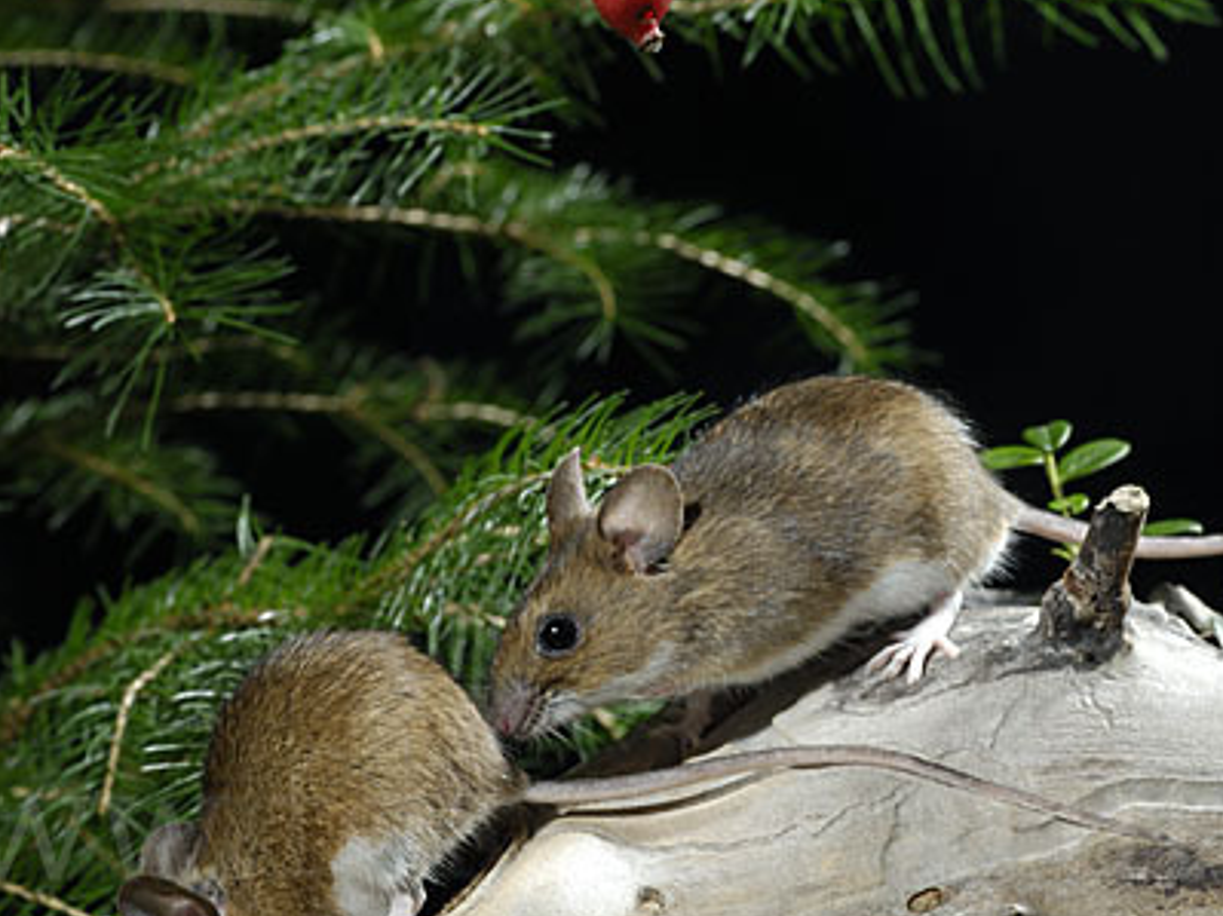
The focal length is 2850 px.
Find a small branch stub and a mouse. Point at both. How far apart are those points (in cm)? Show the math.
Small branch stub: pixel (1098, 580), depth ≈ 47.7 cm
Mouse: pixel (375, 825), depth ≈ 49.2 cm
Offset across the image ≈ 12.9 cm
Depth offset = 49.2 - 47.7 = 1.5 cm
Straight-line distance = √(offset across the image² + depth offset²) = √(12.9² + 1.5²) = 13.0 cm
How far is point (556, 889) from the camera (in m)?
0.472
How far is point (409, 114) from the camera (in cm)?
55.7
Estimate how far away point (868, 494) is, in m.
0.537
